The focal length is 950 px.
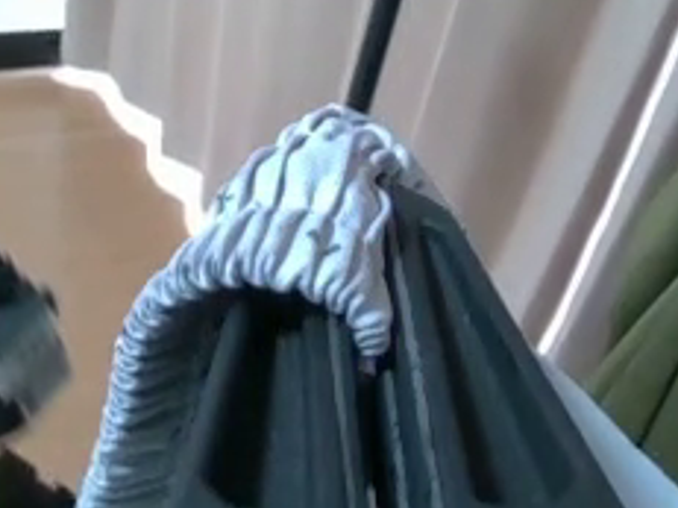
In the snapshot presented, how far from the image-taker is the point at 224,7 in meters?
1.195

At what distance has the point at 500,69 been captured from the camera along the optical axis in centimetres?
88.5

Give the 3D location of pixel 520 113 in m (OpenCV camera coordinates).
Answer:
(0.161, -0.126, 0.874)

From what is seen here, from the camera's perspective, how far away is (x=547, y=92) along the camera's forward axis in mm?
838

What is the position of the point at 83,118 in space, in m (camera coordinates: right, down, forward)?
(-0.494, -0.259, 1.823)

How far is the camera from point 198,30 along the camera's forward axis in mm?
1264

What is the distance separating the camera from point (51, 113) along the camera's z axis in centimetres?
181.9

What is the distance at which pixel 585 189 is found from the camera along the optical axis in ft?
2.730

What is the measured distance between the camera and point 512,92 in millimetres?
878

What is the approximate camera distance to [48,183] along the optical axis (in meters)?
1.661

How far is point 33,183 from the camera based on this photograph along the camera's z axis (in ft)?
5.435
